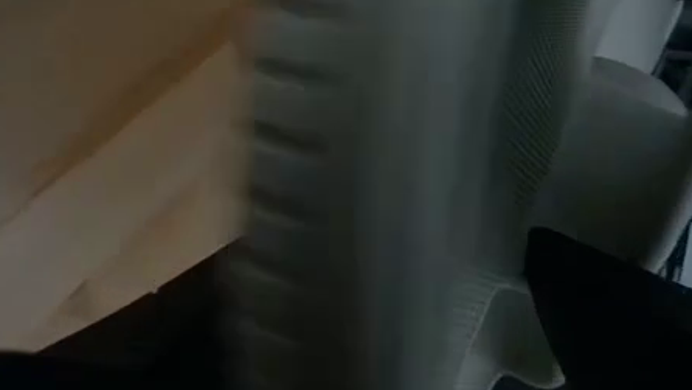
For the surface at (339, 246) versus the surface at (121, 33), the deeper object is the surface at (121, 33).
The distance between the lens and the surface at (352, 139) is 2.9 inches.
The camera is separated from the surface at (267, 322) by 3.1 inches.
Measured in 3D, the distance from the surface at (121, 33) to the surface at (352, 139) is 7.6 inches.
The estimated depth of the surface at (326, 78) from the camera is 2.8 inches.
